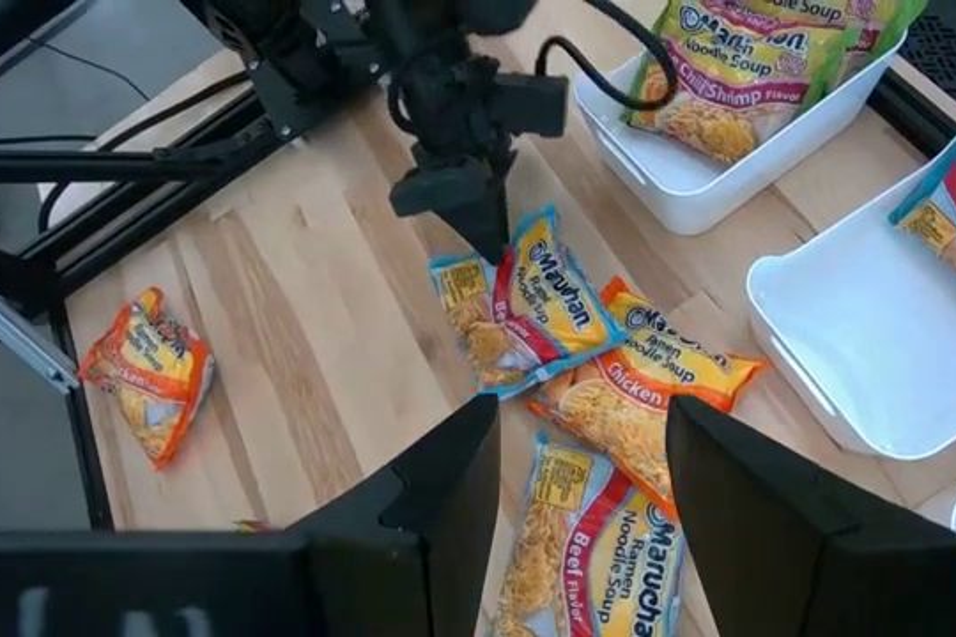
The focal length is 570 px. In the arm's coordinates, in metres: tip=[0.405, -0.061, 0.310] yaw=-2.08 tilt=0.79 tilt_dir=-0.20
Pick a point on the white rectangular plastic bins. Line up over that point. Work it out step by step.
White rectangular plastic bins: at (925, 337)
Spot straight below the gripper: (683, 517)
Error right in the picture ≈ 0.169 m
Error up in the picture ≈ 0.112 m
Picture right, in the arm's axes = (cos(yaw), sin(yaw)) = (cos(-2.08), sin(-2.08)) = (-0.487, -0.873)
Picture up, in the arm's axes = (-sin(yaw), cos(yaw)) = (0.873, -0.487)
Move = error right × picture right + error up × picture up = 0.169 × (-0.487, -0.873) + 0.112 × (0.873, -0.487) = (0.015, -0.202) m
Goal = tip + move = (0.405, -0.061) + (0.015, -0.202) = (0.420, -0.263) m
Distance to move = √(0.015² + (-0.202)²) = 0.203 m
Already lined up (within 0.02 m)? 0.203 ≥ 0.02, so no
